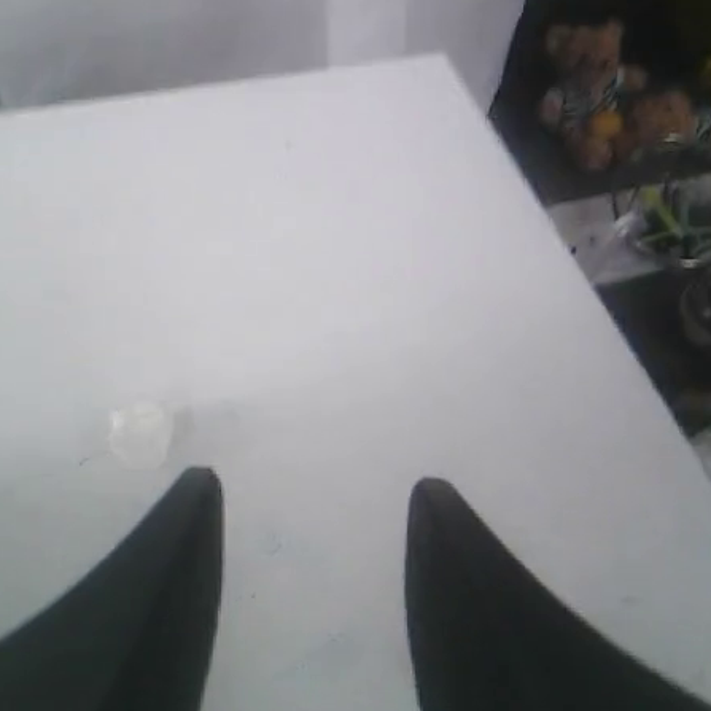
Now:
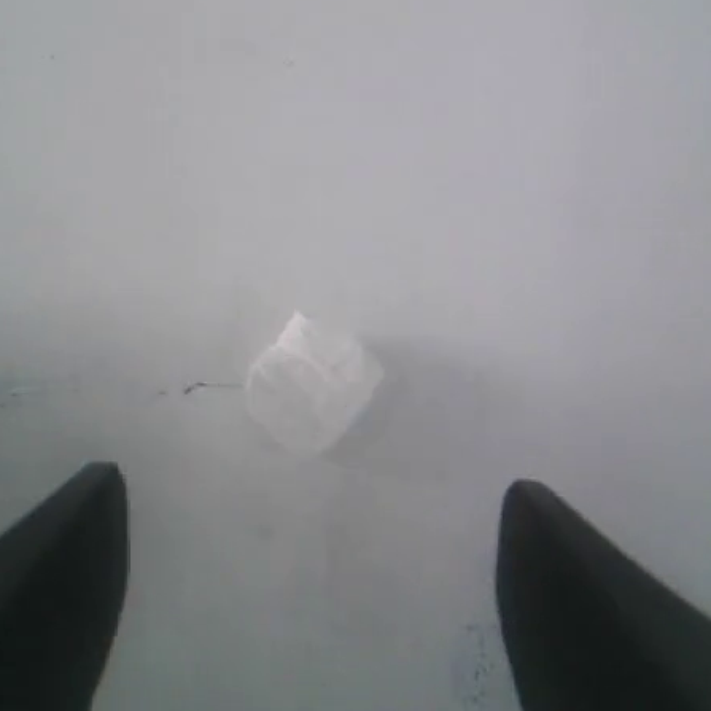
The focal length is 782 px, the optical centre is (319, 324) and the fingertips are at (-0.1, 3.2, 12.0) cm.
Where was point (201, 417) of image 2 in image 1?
[91, 473]
